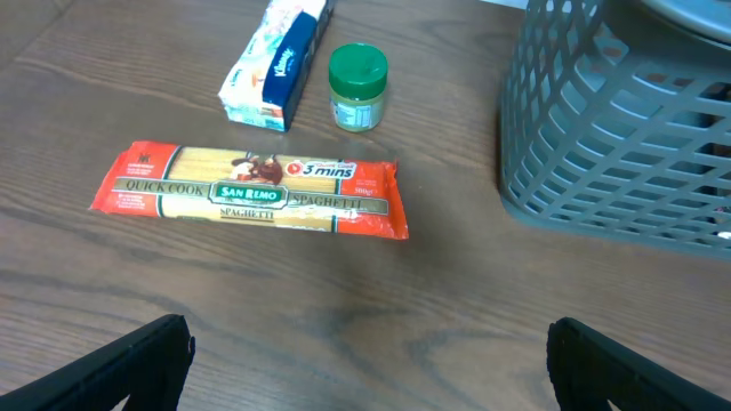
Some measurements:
Operator: By how much should the gripper move forward to bring its tips level with the green-lidded jar?
Robot: approximately 36 centimetres
Operator: Aligning with the green-lidded jar. Lateral correction? Vertical correction?
Robot: 1 centimetre to the left; 3 centimetres up
